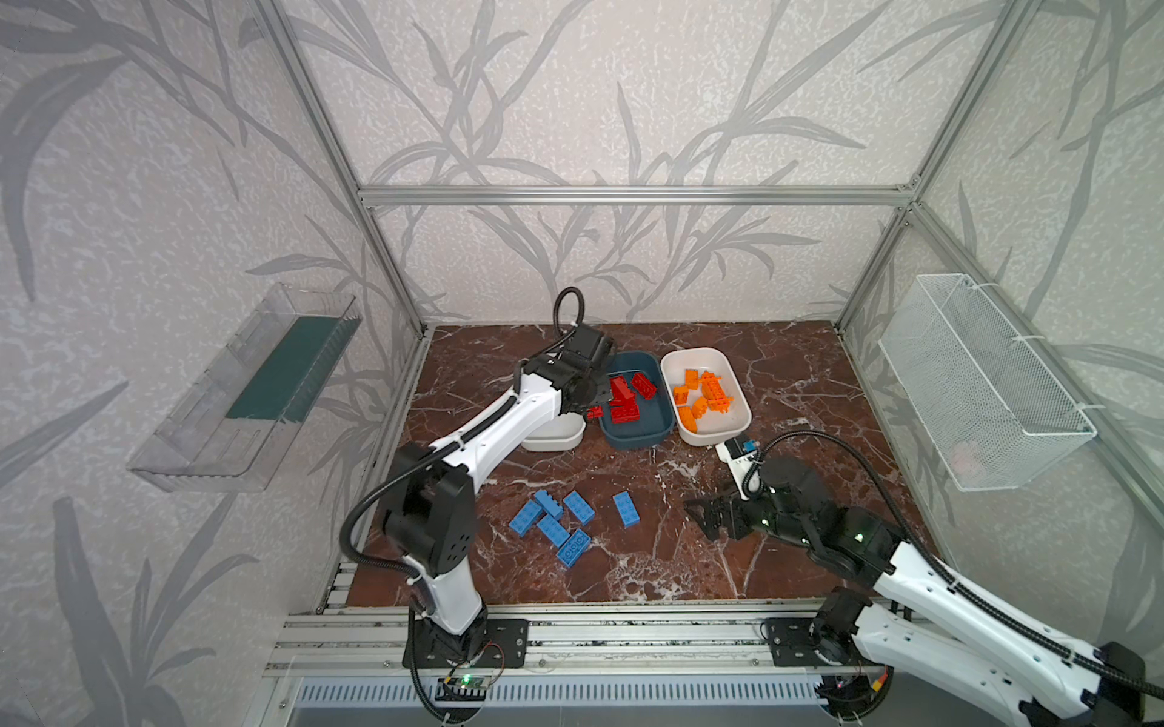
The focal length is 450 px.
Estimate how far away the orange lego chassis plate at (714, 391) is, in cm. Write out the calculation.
True size ≈ 11.2 cm
Opposite edges: (703, 370), (725, 412)
Size in the image = √((725 - 703)² + (412 - 370)²) = 47 px
Depth = focal length × true size / size in the image = 450 × 11.2 / 47 = 107.2 cm
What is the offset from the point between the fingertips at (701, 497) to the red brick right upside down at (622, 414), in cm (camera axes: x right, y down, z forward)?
-12.9, -11.1, 26.4
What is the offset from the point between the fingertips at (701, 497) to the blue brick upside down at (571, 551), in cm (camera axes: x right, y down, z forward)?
-22.8, 12.4, 7.8
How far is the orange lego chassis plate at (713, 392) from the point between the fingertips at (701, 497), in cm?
33.3
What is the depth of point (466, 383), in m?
1.114
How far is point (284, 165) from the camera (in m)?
0.778
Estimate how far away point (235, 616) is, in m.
0.679
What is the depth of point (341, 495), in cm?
93.1
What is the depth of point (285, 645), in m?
0.764
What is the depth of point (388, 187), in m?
0.954
